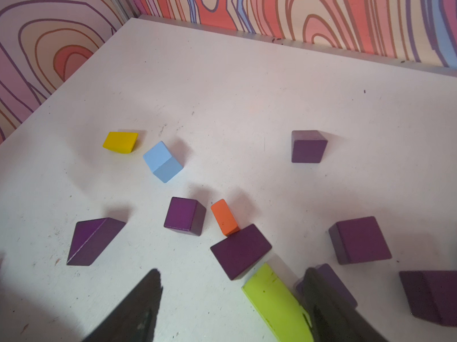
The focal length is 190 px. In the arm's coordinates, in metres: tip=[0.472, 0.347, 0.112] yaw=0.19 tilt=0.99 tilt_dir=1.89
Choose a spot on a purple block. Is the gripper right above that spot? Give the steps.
Purple block: at (240, 251)
Spot straight below the gripper: (251, 283)
Gap right in the image ≈ -0.007 m
Gap up in the image ≈ 0.024 m
Image right, in the arm's axes = (cos(yaw), sin(yaw)) = (cos(0.19), sin(0.19)) = (0.982, 0.189)
Image up, in the arm's axes = (-sin(yaw), cos(yaw)) = (-0.189, 0.982)
Move = gap right × image right + gap up × image up = -0.007 × (0.982, 0.189) + 0.024 × (-0.189, 0.982) = (-0.011, 0.022) m
Goal = tip + move = (0.472, 0.347) + (-0.011, 0.022) = (0.461, 0.369) m
Length of the move = √((-0.011)² + 0.022²) = 0.025 m
Lined up (within 0.02 m)? 0.025 ≥ 0.02, so no
